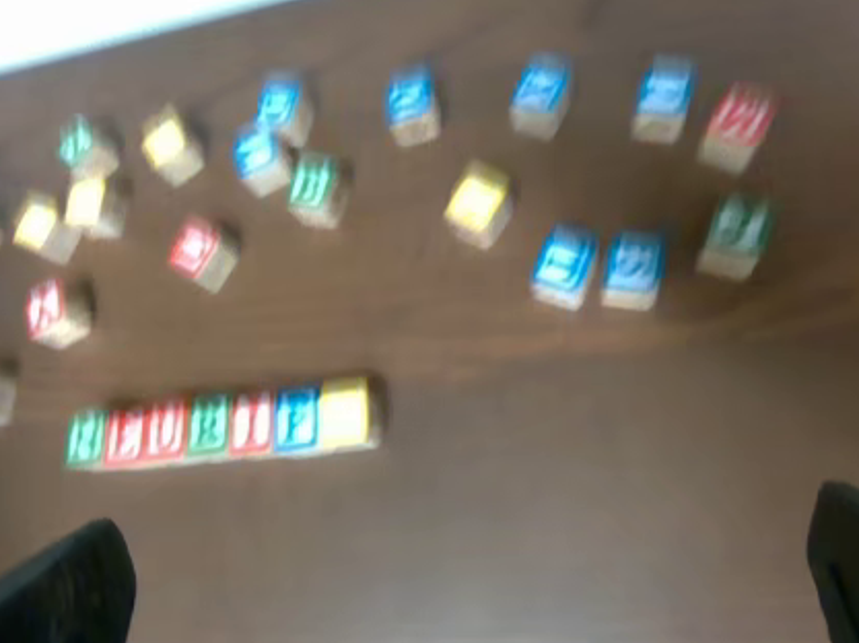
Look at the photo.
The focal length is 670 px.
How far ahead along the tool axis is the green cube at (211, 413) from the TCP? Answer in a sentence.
Projected onto the approach axis, the distance from the fingertips to the green cube at (211, 413) comes to 11.4 in.
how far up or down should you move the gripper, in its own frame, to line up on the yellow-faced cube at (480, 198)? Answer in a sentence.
The TCP, moving up or down in the gripper's frame to center on the yellow-faced cube at (480, 198), needs to go 1.5 in down.
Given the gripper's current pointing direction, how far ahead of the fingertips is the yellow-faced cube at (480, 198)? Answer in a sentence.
Counting only the direction the gripper points, the yellow-faced cube at (480, 198) is ahead of the jaw tips by 13.8 in.
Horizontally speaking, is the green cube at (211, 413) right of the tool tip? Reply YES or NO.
NO.
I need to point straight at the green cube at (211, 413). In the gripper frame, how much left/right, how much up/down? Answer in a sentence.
The alignment correction needed for the green cube at (211, 413) in the gripper's frame is 6.1 in left and 6.4 in down.
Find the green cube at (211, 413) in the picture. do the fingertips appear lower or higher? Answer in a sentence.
In the picture, the fingertips appear lower than the green cube at (211, 413).
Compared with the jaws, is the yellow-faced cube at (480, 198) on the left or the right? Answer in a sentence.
Measured against the claw, the yellow-faced cube at (480, 198) lies right.
